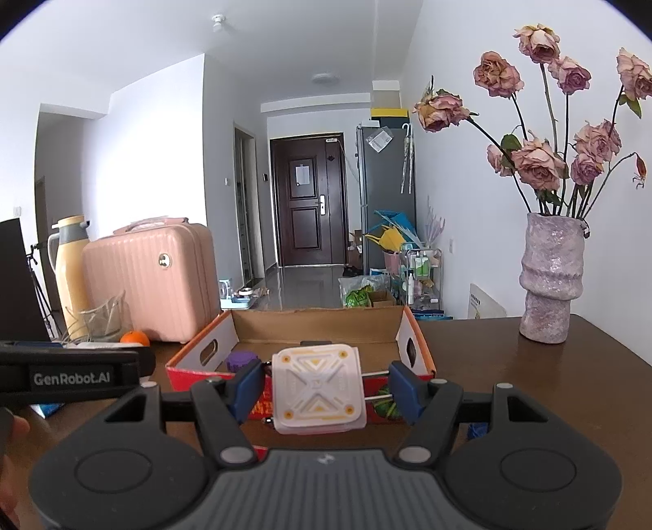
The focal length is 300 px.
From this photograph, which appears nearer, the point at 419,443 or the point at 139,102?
the point at 419,443

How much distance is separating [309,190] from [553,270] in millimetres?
4508

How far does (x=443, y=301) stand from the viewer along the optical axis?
6.559 feet

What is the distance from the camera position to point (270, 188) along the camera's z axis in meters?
4.584

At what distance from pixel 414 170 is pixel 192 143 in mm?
2168

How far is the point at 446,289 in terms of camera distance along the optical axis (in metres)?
1.901

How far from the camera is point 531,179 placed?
1.022ft

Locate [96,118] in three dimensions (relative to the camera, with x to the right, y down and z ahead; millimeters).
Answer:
(-2708, -2065, 2313)

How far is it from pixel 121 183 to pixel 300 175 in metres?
2.749

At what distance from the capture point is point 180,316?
0.531 m

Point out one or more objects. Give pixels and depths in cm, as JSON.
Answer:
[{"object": "white square block", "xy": [318, 387], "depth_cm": 12.2}]

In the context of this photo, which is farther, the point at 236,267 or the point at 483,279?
the point at 236,267

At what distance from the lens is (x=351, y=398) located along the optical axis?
0.393 feet

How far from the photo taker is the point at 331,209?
4.633 meters

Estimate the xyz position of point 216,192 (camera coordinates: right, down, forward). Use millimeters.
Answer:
(-1126, -1033, 2806)

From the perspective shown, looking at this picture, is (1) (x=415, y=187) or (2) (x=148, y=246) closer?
(2) (x=148, y=246)

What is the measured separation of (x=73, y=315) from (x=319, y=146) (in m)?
4.502

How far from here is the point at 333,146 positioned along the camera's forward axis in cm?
433.5
